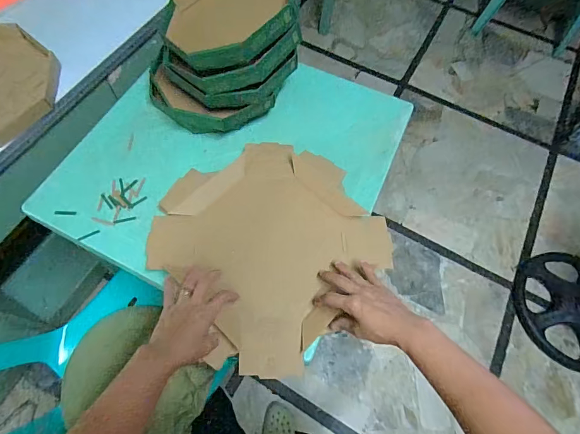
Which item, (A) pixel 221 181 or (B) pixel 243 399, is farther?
(B) pixel 243 399

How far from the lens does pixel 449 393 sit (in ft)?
1.436

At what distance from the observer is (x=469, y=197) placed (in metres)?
1.563

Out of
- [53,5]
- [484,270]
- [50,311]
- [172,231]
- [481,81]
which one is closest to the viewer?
[172,231]

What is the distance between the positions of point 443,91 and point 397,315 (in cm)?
164.2

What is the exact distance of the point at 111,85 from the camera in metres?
0.828

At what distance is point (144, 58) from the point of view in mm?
867

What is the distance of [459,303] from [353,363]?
0.447m

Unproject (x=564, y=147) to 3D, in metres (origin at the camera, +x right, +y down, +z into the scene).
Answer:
(1.220, -0.316, 1.683)

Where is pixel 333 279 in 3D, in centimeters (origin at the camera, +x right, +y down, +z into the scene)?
(6.6, 9.7, 57.7)

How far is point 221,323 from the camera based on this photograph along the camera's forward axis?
571 millimetres

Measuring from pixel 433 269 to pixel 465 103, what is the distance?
926mm

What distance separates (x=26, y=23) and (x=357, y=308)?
2.996 feet

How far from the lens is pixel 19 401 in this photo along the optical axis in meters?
1.116

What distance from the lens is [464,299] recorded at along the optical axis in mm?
1356

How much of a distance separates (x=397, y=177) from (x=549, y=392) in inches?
34.46

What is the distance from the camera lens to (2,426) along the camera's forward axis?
1100mm

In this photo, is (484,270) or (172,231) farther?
(484,270)

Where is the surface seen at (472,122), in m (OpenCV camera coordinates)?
(0.864, -0.457, 1.763)

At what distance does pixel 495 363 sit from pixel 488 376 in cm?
103.3

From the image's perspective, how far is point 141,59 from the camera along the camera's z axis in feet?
2.832

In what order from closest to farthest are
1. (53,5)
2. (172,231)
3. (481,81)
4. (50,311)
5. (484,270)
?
(172,231), (53,5), (50,311), (484,270), (481,81)

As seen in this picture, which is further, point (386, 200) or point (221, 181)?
point (386, 200)
